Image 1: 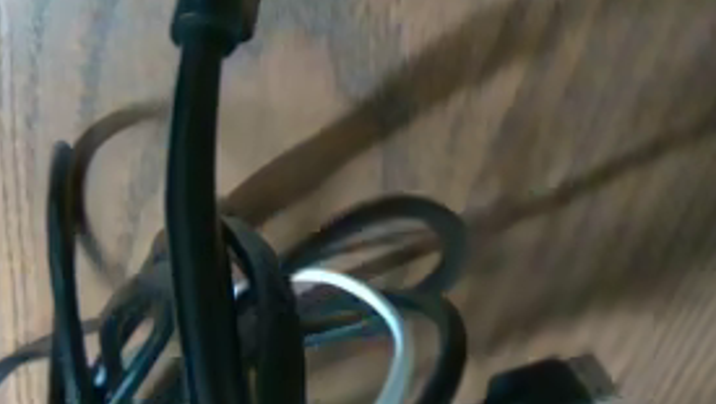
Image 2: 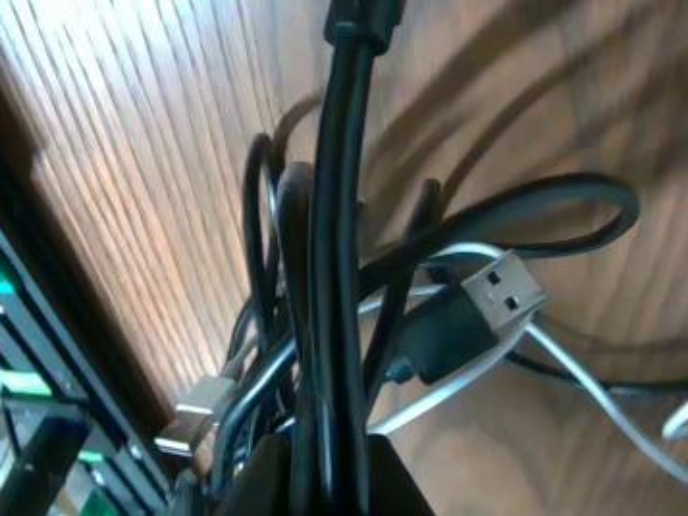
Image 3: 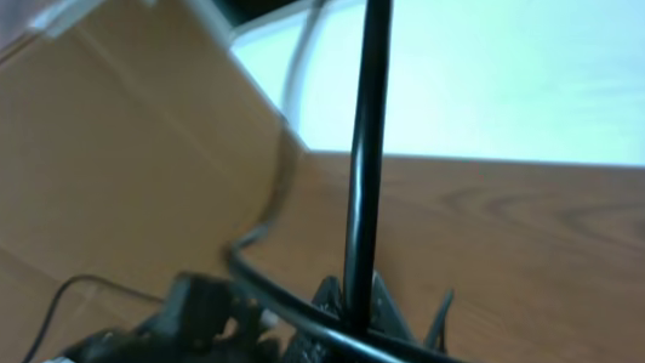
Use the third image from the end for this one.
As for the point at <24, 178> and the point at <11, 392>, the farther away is the point at <11, 392>.
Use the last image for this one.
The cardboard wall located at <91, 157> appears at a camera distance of 796 millimetres.
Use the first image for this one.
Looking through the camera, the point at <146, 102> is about 186 millimetres away.
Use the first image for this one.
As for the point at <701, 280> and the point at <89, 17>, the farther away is the point at <701, 280>.
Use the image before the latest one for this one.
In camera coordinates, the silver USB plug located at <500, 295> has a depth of 160 millimetres.
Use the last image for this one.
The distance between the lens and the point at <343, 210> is 856 millimetres.
